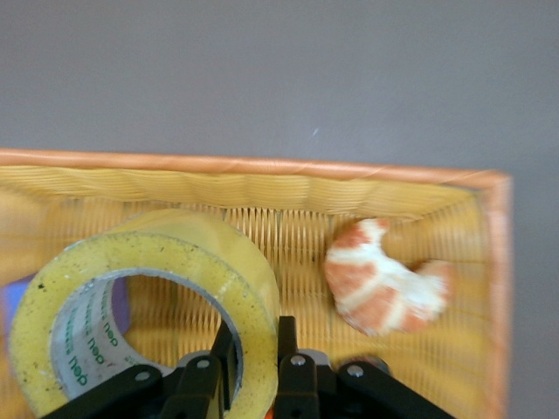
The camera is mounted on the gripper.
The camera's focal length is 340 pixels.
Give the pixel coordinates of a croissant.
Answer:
<384, 278>
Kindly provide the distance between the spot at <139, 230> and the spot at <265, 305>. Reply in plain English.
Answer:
Roughly 5.5 centimeters.
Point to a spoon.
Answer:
I can't see the spoon here.
